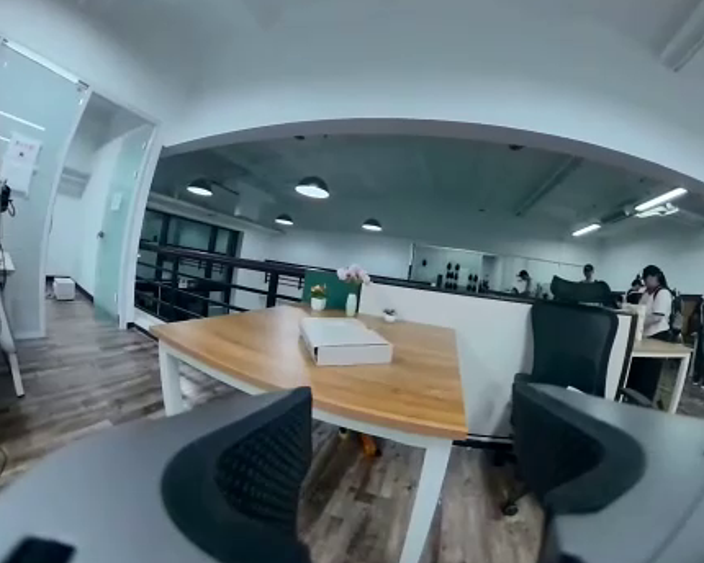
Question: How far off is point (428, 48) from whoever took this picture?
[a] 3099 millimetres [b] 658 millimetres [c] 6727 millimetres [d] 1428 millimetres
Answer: d

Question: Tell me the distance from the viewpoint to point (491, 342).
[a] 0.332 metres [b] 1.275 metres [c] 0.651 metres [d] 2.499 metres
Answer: b

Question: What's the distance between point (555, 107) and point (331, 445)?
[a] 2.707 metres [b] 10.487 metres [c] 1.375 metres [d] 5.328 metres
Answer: a

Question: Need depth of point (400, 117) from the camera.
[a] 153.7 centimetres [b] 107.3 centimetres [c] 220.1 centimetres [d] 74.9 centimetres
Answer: a

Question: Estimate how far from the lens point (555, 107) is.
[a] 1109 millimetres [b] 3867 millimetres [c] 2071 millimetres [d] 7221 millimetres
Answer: a

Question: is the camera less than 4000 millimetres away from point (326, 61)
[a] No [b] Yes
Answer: b

